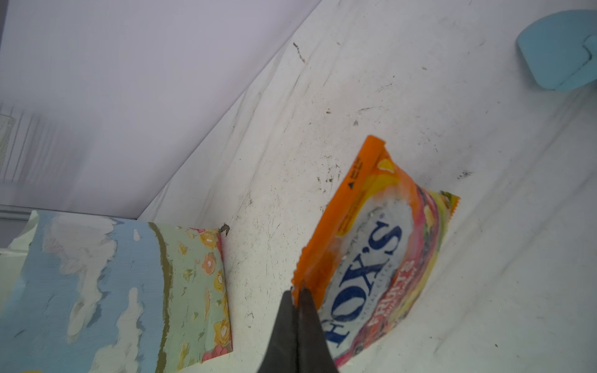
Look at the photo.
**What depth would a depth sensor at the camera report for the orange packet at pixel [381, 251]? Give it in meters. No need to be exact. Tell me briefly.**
Its depth is about 0.10 metres.

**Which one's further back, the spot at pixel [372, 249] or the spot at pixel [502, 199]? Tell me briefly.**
The spot at pixel [502, 199] lies farther out.

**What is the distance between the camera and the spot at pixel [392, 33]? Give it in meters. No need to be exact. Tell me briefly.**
0.31 metres.

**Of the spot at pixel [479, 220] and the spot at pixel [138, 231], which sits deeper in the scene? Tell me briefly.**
The spot at pixel [138, 231], I'd say.

